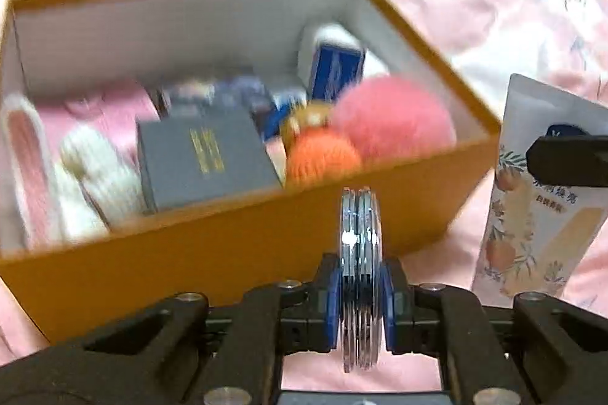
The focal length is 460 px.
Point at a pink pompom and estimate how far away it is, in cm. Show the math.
Pixel: (390, 119)
Endpoints: (334, 129), (443, 106)
Span in pixels = sqrt((443 - 334)^2 + (129 - 106)^2) = 111 px
Physical span: about 7.0 cm
Distance = focal length * physical span / span in pixels = 460 * 7.0 / 111 = 29.0 cm
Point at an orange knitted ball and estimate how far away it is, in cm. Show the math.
Pixel: (322, 155)
Endpoints: (287, 160), (354, 147)
Span in pixels = sqrt((354 - 287)^2 + (160 - 147)^2) = 68 px
Physical span: about 3.7 cm
Distance = focal length * physical span / span in pixels = 460 * 3.7 / 68 = 25.0 cm
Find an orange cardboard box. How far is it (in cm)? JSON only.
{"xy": [151, 30], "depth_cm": 33.0}
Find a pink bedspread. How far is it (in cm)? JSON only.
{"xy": [500, 0], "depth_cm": 54.6}
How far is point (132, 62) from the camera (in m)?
0.341
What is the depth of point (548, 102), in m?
0.173
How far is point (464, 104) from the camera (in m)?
0.322
